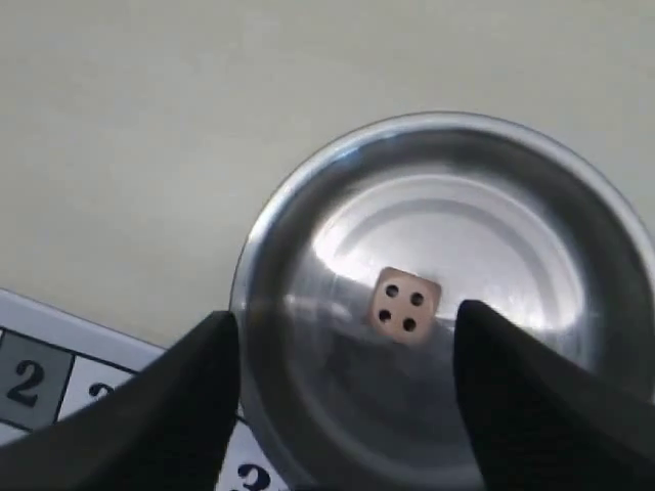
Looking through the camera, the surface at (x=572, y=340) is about 24 centimetres away.
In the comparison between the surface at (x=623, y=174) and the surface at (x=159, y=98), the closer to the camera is the surface at (x=623, y=174).
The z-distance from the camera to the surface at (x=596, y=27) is 26 centimetres.
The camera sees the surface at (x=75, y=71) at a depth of 30 centimetres.
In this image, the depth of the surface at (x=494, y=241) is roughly 25 centimetres.
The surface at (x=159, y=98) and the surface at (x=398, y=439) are 22 centimetres apart.
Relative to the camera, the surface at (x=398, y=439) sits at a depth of 24 centimetres.
